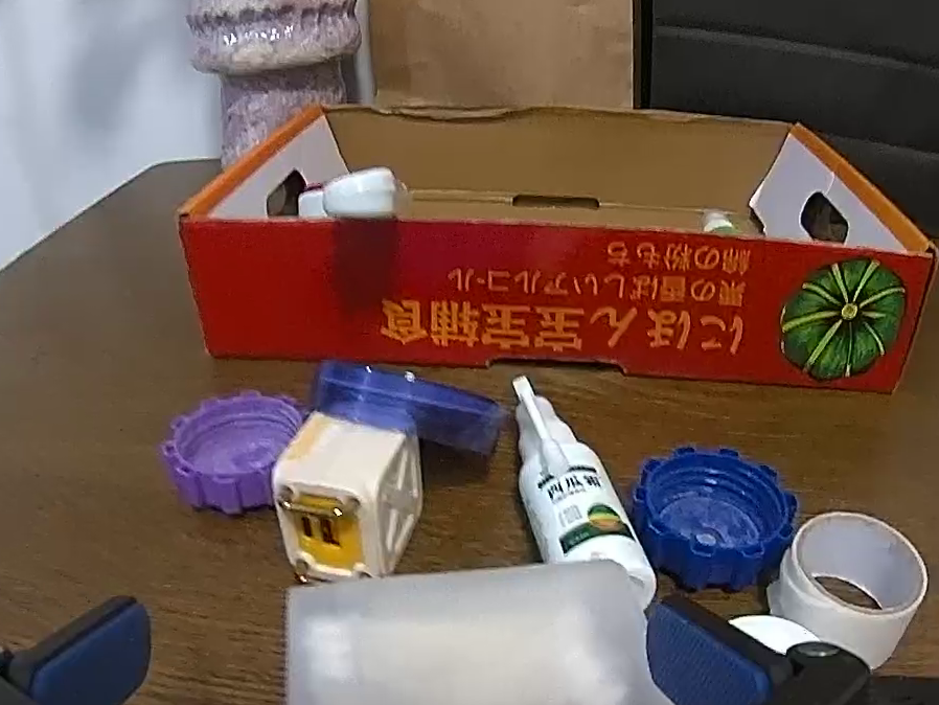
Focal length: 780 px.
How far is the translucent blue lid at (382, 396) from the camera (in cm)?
24.8
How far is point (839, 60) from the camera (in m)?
0.426
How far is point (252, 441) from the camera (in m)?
0.274
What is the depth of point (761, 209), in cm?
46.0
